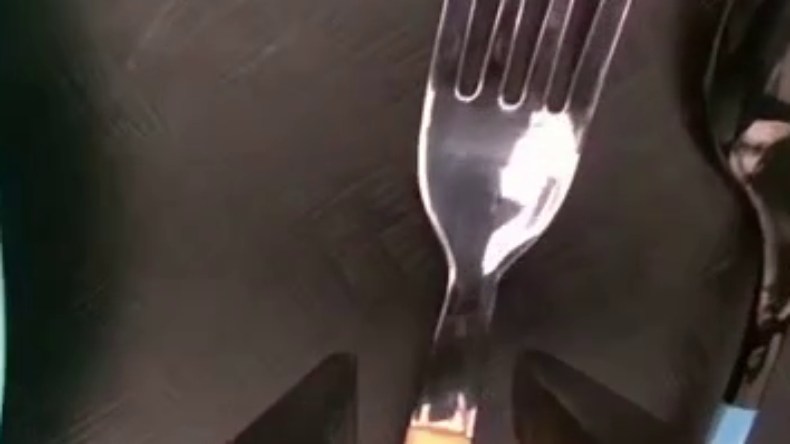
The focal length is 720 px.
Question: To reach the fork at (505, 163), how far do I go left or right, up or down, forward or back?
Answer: right: 0.9 centimeters, up: 3.3 centimeters and forward: 0.2 centimeters

